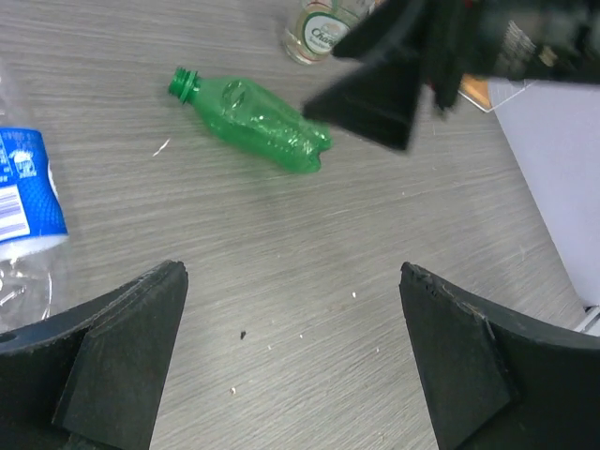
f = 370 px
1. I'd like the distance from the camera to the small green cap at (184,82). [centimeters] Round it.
32 cm
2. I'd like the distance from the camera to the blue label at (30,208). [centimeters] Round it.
22 cm
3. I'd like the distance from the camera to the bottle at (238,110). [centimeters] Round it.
32 cm
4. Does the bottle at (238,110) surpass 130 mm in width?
nope
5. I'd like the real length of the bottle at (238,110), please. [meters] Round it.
0.15 m
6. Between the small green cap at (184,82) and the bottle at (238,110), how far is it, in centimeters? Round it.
5 cm
